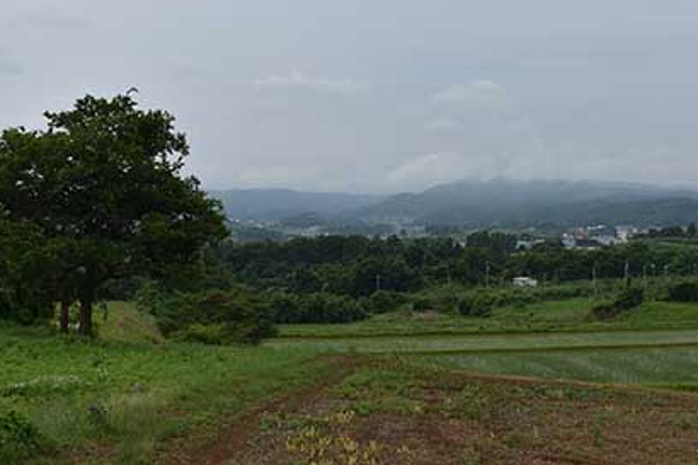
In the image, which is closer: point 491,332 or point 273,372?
point 273,372

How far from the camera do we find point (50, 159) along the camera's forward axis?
2350 cm

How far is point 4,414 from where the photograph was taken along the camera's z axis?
12.6 metres

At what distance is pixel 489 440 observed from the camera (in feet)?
47.5

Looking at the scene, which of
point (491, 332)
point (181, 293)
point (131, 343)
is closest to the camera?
point (131, 343)

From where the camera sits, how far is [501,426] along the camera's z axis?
52.0ft

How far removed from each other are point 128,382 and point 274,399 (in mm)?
3236

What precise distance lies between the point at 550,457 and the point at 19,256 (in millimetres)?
16272

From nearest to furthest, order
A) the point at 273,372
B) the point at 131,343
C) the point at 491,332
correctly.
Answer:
the point at 273,372
the point at 131,343
the point at 491,332

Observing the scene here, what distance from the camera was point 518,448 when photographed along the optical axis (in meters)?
13.9

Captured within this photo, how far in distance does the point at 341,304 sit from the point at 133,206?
45.3 m

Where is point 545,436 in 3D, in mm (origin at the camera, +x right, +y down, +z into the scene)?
(3885, 4021, 14894)

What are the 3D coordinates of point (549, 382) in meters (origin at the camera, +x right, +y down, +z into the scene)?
(5.76, 4.30, 21.62)

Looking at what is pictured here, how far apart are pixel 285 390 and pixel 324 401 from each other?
4.08ft

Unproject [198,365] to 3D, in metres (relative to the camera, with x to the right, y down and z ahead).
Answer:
(-3.90, 3.46, 20.46)

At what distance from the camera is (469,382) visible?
69.9 ft

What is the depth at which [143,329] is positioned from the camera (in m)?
39.3

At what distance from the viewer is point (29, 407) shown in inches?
559

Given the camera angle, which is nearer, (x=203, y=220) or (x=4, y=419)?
(x=4, y=419)

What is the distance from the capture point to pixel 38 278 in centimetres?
2327

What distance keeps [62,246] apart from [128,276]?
3.23 metres

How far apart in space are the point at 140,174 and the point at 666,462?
17374mm

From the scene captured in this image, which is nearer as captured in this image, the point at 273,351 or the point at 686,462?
the point at 686,462
